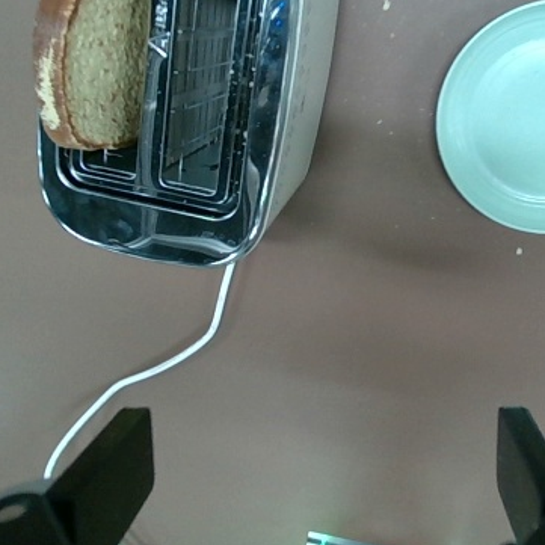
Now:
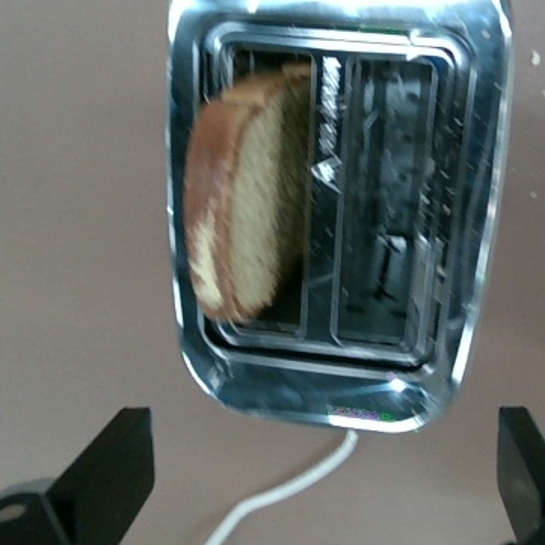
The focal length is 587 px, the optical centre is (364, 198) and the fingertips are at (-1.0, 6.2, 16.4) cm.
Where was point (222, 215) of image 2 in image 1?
[60, 51]
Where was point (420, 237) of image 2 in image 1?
[229, 104]
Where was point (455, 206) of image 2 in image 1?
[254, 80]
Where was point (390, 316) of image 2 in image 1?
[207, 172]
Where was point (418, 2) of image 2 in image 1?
out of view
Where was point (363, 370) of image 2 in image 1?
[181, 210]
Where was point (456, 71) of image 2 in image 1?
out of view
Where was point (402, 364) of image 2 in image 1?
[212, 208]
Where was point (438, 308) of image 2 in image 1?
[240, 163]
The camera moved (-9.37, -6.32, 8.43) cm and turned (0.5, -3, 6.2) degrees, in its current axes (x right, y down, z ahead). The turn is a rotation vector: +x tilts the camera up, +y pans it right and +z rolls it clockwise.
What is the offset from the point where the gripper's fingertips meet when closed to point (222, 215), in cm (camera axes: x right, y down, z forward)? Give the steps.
In image 1: (60, 51)
Lens distortion: small
Without the rotation = (60, 51) rotated by (-0.5, 3, -6.2) degrees = (85, 91)
Shift in x = 85 - 222 = -137 px
Pixels from centre = 85 - 364 = -279 px
Depth = (focal length * move right - pixels from centre * move ahead) / shift = (587 * (-9.37) - (-279) * 8.43) / (-137) = (-5500.19 - (-2351.97)) / (-137) = -3148.22 / (-137) = 23.0 cm
Right of the camera = (x - centre x) * depth / focal length = (222 - 364) * 23.0 / 587 = -5.6 cm
Down from the camera = (y - centre y) * depth / focal length = (215 - 198) * 23.0 / 587 = 0.7 cm
Offset = (right, down, depth) - fingertips = (-5.6, 0.7, 23.0) - (-1.0, 6.2, 16.4) = (-4.6, -5.5, 6.6) cm
Between the fingers? no
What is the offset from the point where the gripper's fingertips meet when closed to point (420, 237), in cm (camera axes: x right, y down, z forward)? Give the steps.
In image 1: (229, 104)
Lens distortion: small
Without the rotation = (229, 104) rotated by (-0.5, 3, -6.2) degrees = (252, 124)
Shift in x = 252 - 420 = -168 px
Pixels from centre = 252 - 364 = -112 px
Depth = (focal length * move right - pixels from centre * move ahead) / shift = (587 * (-9.37) - (-112) * 8.43) / (-168) = (-5500.19 - (-944.16)) / (-168) = -4556.03 / (-168) = 27.1 cm
Right of the camera = (x - centre x) * depth / focal length = (420 - 364) * 27.1 / 587 = 2.6 cm
Down from the camera = (y - centre y) * depth / focal length = (237 - 198) * 27.1 / 587 = 1.8 cm
Offset = (right, down, depth) - fingertips = (2.6, 1.8, 27.1) - (-1.0, 6.2, 16.4) = (3.6, -4.4, 10.7) cm
Between the fingers? no
